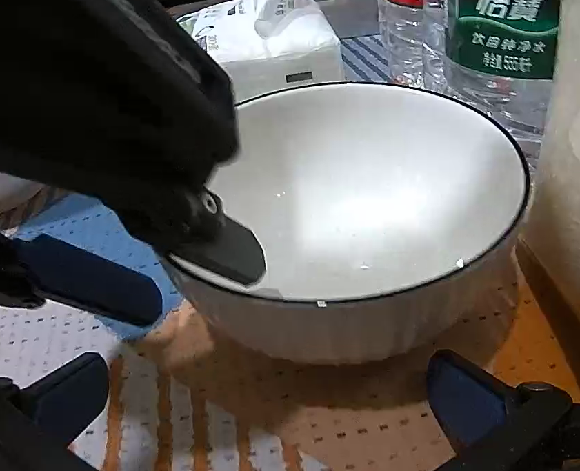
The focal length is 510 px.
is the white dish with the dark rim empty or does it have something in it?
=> It looks empty.
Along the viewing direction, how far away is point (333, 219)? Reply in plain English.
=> Point (333, 219) sits about 20.8 cm away.
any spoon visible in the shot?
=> No, there's no spoon in view.
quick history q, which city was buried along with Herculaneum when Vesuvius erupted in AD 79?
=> Pompeii was buried in that eruption.
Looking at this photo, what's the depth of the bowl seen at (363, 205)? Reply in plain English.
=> Approximately 20.8 cm.
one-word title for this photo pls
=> Bowl
